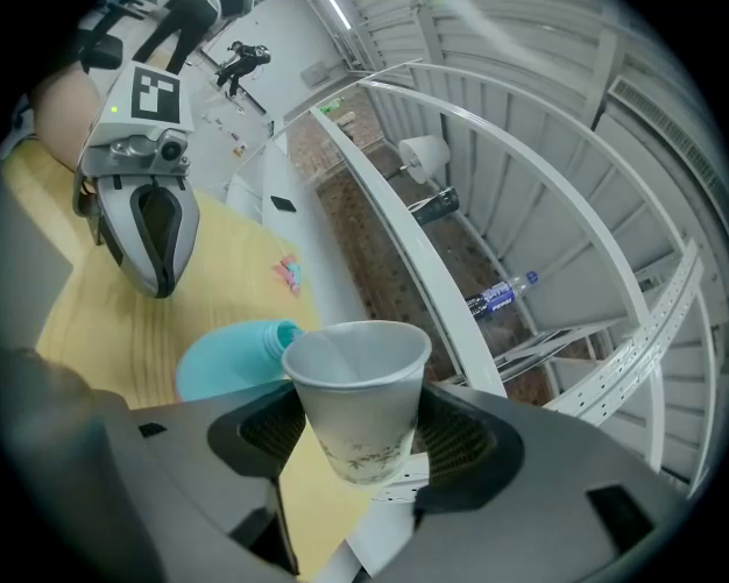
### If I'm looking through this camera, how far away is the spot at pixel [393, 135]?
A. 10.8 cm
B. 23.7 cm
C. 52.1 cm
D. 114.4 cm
D

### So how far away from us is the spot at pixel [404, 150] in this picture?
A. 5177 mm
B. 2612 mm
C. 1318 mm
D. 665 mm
D

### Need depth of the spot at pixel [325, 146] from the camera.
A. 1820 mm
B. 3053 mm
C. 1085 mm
A

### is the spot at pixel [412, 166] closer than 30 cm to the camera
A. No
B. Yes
A

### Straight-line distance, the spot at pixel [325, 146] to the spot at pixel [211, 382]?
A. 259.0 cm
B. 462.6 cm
A

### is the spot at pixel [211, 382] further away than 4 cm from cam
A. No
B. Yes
B

